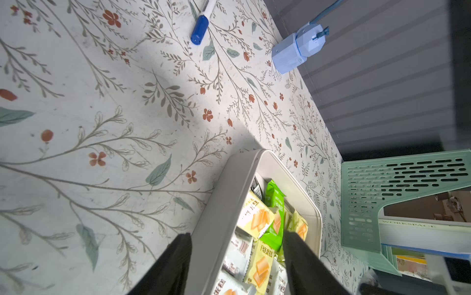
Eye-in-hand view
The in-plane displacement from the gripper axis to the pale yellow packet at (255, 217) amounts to 3 cm right and 8 cm down.
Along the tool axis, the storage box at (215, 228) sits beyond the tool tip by 5 cm.
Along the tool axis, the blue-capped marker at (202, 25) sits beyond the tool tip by 20 cm.
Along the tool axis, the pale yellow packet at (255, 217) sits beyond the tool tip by 9 cm.
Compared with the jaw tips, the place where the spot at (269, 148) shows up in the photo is higher.
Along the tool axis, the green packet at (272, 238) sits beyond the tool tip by 9 cm.
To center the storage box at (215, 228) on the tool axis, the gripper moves 2 cm left and 5 cm down.
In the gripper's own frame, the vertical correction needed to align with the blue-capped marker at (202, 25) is 12 cm up.
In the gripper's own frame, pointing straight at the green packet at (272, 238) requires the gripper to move down.
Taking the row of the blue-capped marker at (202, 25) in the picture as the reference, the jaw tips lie below it.
